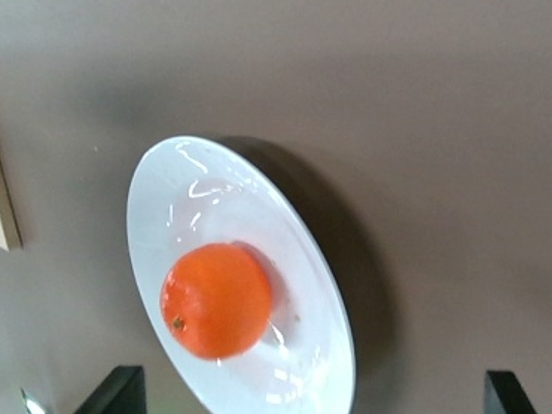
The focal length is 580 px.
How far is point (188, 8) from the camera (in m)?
0.365
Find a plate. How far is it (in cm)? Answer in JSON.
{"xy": [283, 395], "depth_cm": 38.6}
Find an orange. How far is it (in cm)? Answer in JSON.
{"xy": [216, 289], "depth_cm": 35.1}
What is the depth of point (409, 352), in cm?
32.6
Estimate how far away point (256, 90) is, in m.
0.345
